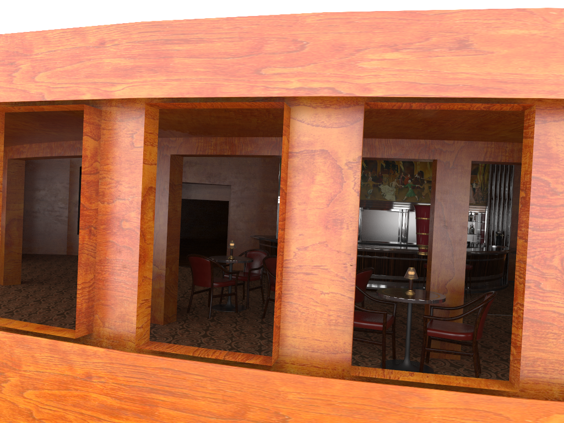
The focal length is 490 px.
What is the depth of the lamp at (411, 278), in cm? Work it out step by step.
Opposite edges: (410, 267), (412, 295)
Physical span ≈ 26.9 cm
Span in pixels = √((412 - 410)² + (295 - 267)²) = 28 px
Distance = focal length · physical span / span in pixels = 490 · 26.9 / 28 = 470.8 cm
